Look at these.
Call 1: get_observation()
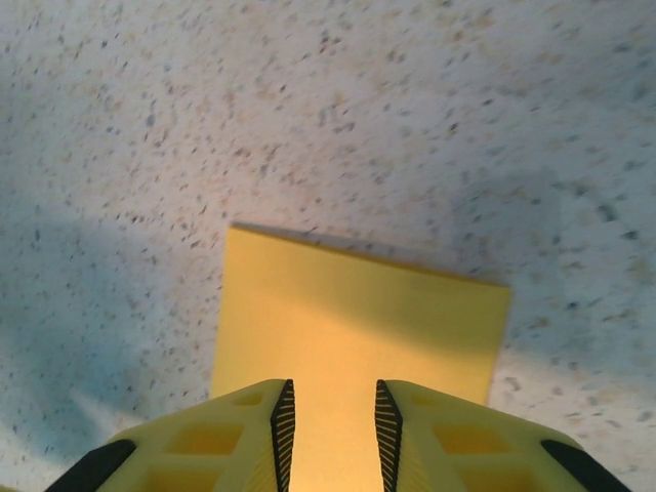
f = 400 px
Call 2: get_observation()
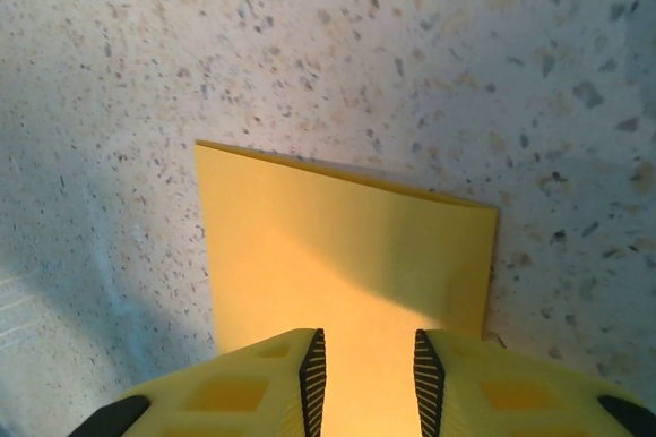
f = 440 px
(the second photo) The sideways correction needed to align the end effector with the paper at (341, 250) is 0.7 centimeters left.
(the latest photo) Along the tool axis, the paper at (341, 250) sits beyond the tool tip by 2.4 centimeters.
